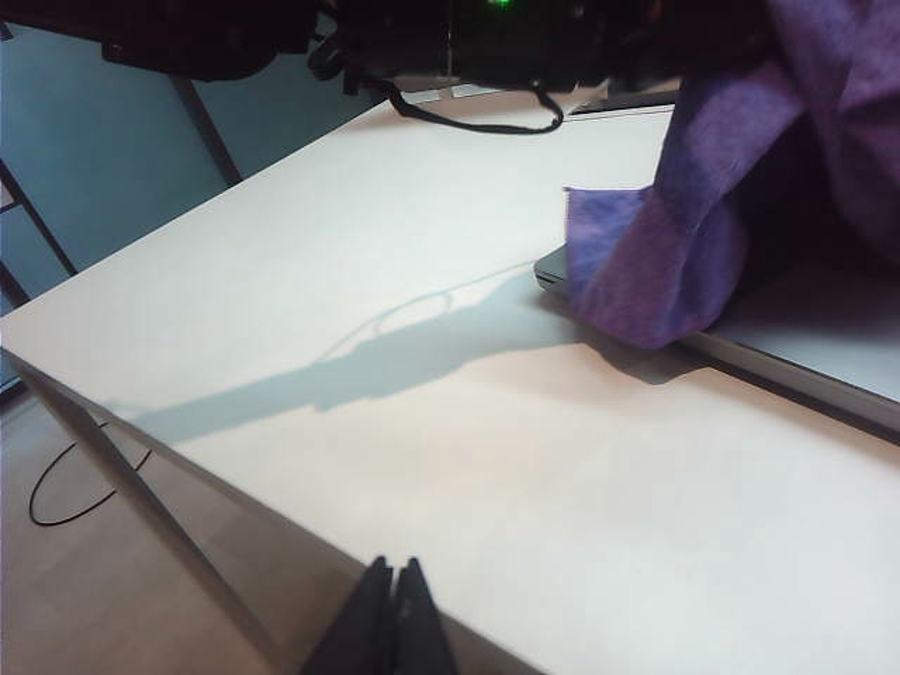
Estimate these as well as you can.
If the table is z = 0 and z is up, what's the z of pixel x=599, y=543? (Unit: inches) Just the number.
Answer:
0.0
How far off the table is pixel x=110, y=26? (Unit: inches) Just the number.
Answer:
8.9
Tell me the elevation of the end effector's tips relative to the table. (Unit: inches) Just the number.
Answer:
5.4
